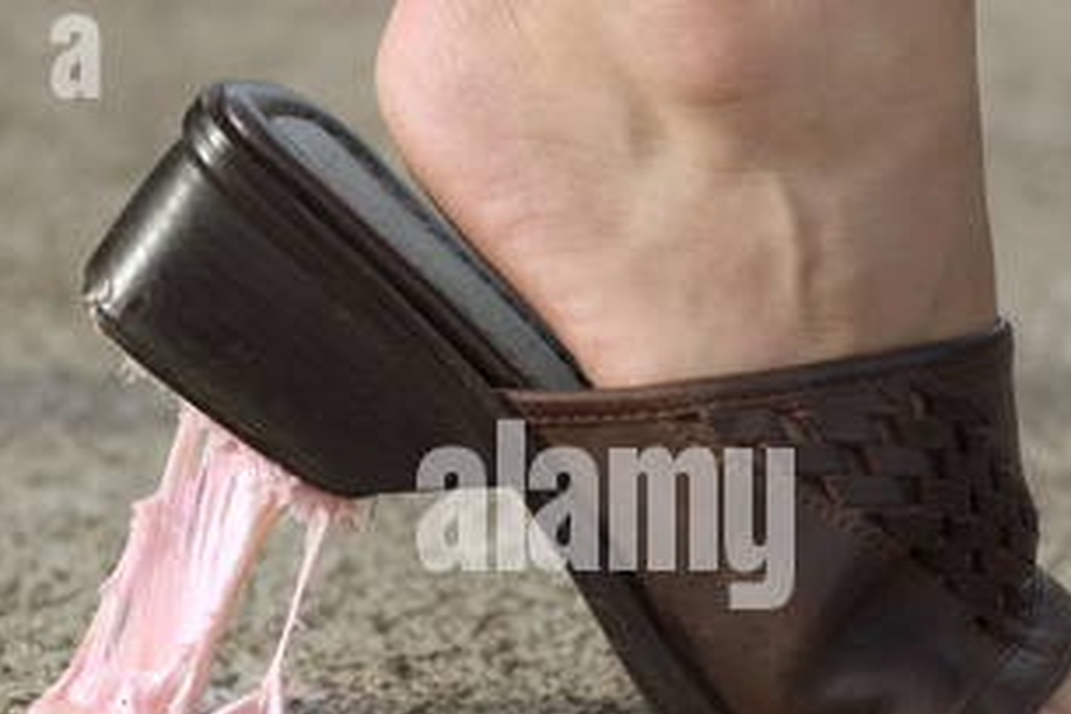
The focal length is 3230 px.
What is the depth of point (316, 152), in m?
0.590
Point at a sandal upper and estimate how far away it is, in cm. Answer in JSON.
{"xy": [866, 561], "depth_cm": 57.1}
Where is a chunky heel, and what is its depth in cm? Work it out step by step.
Position in the image: (309, 302)
Edges: (141, 187), (495, 428)
Size in the image = √((495 − 141)² + (428 − 187)²) = 428 px
True size ≈ 7.7 cm
Distance = focal length × true size / size in the image = 3230 × 7.7 / 428 = 58.1 cm
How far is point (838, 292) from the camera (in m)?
0.582
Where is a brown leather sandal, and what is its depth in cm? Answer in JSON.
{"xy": [866, 442], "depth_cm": 57.2}
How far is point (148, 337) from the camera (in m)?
0.582
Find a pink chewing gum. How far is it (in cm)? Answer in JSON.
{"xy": [187, 621], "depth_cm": 61.0}
